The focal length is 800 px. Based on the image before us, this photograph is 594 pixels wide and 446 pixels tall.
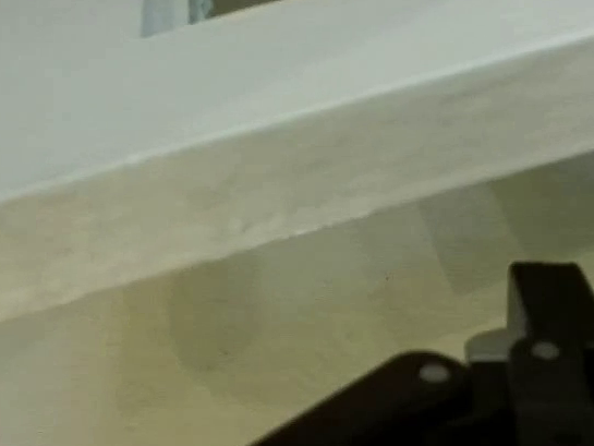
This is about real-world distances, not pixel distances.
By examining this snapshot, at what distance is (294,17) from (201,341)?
0.172 m

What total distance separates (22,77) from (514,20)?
0.319 ft

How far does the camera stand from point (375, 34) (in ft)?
0.480

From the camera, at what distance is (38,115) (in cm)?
15.3

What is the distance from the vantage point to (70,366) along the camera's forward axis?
0.329 meters

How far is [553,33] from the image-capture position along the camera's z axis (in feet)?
0.429

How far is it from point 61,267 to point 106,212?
0.53 inches

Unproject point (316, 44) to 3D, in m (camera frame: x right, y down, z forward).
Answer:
(0.004, -0.033, 0.149)

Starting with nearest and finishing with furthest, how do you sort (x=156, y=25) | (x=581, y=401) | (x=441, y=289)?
(x=581, y=401), (x=156, y=25), (x=441, y=289)

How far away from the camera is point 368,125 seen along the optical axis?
0.437 ft

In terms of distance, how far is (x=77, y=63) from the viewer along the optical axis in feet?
0.544

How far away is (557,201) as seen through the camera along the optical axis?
0.938 feet

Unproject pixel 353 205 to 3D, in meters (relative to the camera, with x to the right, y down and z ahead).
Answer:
(0.010, -0.003, 0.142)

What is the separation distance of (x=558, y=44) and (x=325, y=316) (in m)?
0.175

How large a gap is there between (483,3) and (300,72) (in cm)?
3.7

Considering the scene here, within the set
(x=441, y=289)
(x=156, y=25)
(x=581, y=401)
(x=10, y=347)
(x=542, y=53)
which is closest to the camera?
(x=581, y=401)

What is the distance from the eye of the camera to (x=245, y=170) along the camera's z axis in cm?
13.6

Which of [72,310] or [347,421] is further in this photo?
[72,310]

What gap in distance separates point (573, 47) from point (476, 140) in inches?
0.89

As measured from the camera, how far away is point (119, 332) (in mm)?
332

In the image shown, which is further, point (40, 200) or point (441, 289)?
point (441, 289)

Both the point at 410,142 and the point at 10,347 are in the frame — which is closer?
the point at 410,142

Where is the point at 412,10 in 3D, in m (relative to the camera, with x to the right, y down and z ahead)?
(0.022, -0.041, 0.151)
